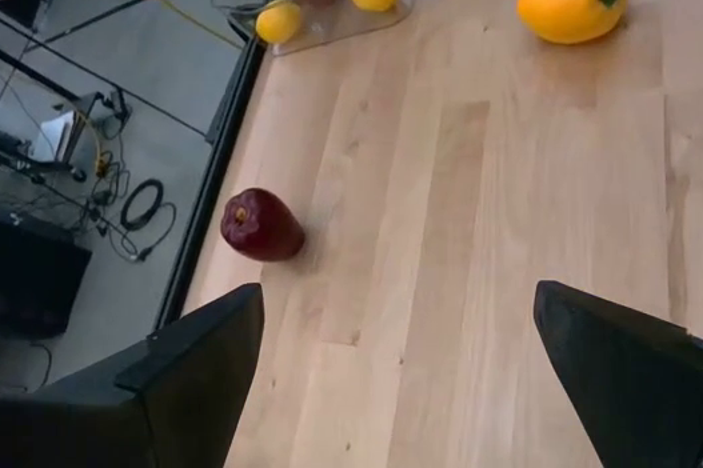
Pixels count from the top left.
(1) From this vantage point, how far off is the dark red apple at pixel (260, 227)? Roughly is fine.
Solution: Around 41 cm.
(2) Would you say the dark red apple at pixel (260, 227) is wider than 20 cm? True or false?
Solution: False.
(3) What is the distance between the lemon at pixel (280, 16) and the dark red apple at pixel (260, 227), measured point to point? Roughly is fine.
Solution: Around 33 cm.
